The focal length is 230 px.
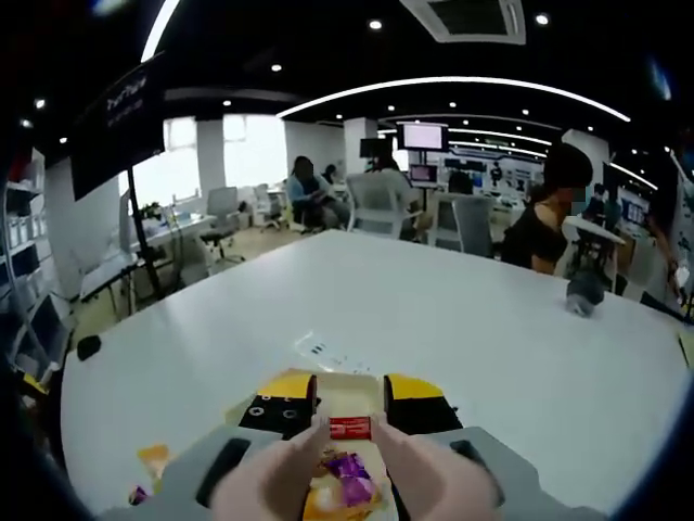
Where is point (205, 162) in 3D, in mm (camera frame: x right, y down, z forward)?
(-2960, -2170, 3622)

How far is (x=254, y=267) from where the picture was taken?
686 millimetres

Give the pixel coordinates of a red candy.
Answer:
(349,428)

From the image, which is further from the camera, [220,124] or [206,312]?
[220,124]

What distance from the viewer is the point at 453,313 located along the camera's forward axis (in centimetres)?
42.9

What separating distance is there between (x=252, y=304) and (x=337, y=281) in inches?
8.60

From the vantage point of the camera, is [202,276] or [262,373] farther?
[202,276]

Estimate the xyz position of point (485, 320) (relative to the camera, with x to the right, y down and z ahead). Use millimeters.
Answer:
(268, 103, 395)

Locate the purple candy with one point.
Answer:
(349,469)

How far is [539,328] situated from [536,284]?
22.3cm

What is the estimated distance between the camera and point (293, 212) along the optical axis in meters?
2.527

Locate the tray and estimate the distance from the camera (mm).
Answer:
(345, 382), 268 mm

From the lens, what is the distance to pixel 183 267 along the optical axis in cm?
210.5

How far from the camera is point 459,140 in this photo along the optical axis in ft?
16.374

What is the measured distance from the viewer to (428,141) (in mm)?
2195

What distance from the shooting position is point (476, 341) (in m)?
0.346

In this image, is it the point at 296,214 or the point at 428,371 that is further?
the point at 296,214

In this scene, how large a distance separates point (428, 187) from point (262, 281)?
2288 millimetres

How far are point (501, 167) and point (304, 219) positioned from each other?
5.030 metres

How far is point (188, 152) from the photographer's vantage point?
10.697ft
